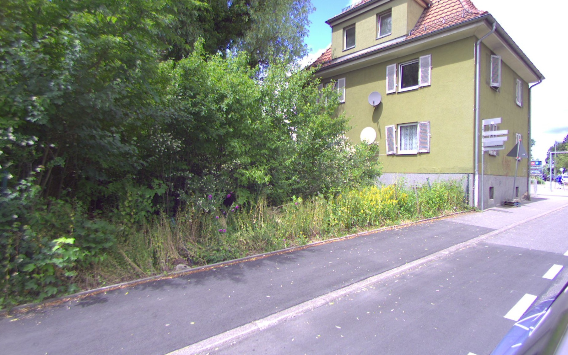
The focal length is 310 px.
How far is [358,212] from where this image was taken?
7911 millimetres

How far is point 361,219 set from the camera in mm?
7873

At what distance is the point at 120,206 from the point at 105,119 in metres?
1.32

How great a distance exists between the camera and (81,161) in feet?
16.8

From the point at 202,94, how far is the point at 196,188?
1.79m

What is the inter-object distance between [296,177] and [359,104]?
10.3 meters

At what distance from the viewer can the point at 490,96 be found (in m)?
13.1

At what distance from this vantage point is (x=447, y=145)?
12781 millimetres

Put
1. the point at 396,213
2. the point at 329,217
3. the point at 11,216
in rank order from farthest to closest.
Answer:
the point at 396,213 → the point at 329,217 → the point at 11,216

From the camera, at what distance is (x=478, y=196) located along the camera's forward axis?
1207 centimetres

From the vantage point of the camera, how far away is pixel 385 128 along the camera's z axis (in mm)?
14772

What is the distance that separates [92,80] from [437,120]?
12.6 meters

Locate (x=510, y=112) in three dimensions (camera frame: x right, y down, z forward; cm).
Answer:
(1072, -296, 1507)

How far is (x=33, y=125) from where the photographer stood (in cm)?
360

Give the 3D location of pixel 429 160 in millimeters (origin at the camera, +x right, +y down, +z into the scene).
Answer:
(6117, -686, 13316)

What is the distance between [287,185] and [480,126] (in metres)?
8.99

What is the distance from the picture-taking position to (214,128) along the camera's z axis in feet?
20.4

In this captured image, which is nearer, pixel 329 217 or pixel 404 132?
pixel 329 217

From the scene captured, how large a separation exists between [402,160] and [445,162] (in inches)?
71.4

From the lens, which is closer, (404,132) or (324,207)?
(324,207)

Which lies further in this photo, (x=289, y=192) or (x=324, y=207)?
(x=289, y=192)

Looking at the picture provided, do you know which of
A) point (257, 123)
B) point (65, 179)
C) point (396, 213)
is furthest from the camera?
point (396, 213)

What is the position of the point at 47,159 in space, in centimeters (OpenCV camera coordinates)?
(-345, -25, 442)
